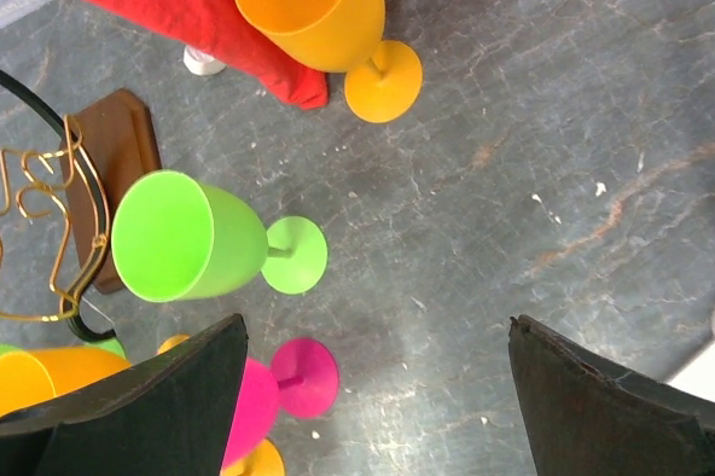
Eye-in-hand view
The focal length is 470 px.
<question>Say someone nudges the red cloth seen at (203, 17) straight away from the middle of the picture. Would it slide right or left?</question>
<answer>Left</answer>
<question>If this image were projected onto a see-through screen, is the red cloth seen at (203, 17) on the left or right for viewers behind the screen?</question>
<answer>Right</answer>
